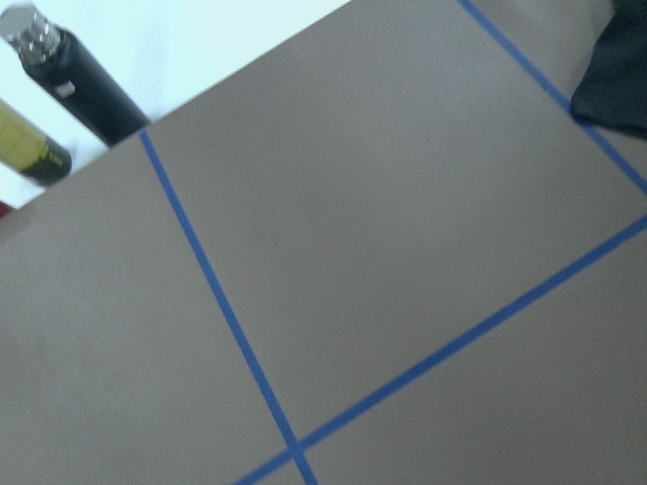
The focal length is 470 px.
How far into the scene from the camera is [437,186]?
0.48 metres

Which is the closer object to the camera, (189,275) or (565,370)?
(565,370)

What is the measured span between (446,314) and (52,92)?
517 millimetres

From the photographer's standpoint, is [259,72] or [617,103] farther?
[259,72]

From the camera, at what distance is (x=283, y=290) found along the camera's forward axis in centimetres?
47.2

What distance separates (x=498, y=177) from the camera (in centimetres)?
47.1

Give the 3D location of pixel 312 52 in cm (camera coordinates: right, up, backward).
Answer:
(-1.3, 23.1, -56.2)

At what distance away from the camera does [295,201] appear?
0.50 m

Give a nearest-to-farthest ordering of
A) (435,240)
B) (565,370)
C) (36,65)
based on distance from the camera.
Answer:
(565,370) < (435,240) < (36,65)

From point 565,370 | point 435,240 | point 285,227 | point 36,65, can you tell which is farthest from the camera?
point 36,65

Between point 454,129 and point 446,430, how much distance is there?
299mm

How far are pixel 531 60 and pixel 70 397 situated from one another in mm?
598

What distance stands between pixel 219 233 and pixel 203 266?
0.04m

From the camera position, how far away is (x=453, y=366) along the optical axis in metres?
0.42

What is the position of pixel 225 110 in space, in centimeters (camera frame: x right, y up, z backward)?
(-11.6, 16.0, -55.8)

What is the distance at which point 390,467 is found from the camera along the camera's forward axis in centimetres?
40.4

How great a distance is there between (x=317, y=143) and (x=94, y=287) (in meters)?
0.29

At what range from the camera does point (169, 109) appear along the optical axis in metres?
0.70

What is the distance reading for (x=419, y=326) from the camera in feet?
1.43

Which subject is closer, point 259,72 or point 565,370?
point 565,370

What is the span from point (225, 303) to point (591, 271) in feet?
1.14

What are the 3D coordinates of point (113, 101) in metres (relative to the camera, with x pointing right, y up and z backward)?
(-0.276, 0.189, -0.616)

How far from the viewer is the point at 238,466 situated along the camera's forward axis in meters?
0.43
